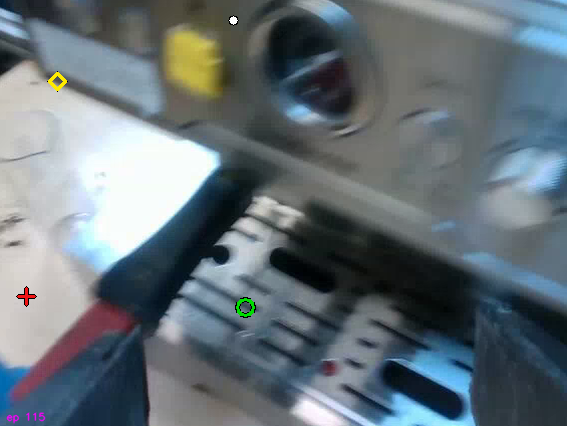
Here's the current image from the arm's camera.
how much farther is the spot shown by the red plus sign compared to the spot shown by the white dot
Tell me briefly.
The spot shown by the red plus sign sits 29.2cm further back.
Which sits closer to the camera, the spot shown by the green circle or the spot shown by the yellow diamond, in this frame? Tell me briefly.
The spot shown by the yellow diamond is nearer the lens.
